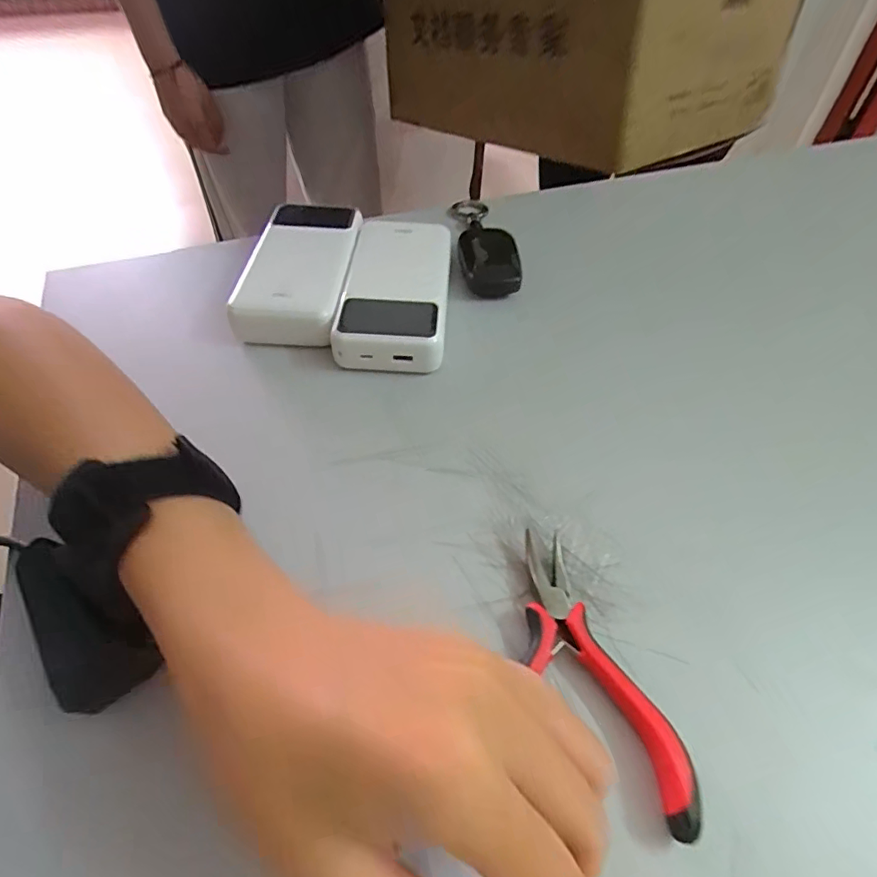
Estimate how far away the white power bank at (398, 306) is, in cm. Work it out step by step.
Edges: (392, 221), (393, 372)
Real span ~ 10.4 cm
Span in pixels = sqrt((393 - 392)**2 + (372 - 221)**2) = 151 px
Focal length ~ 530 px
Depth = focal length * real span / span in pixels = 530 * 10.4 / 151 = 36.5 cm
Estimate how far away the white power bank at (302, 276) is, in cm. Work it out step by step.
Edges: (310, 204), (271, 345)
Real span ~ 10.2 cm
Span in pixels = sqrt((310 - 271)**2 + (345 - 204)**2) = 146 px
Depth = focal length * real span / span in pixels = 530 * 10.2 / 146 = 37.0 cm
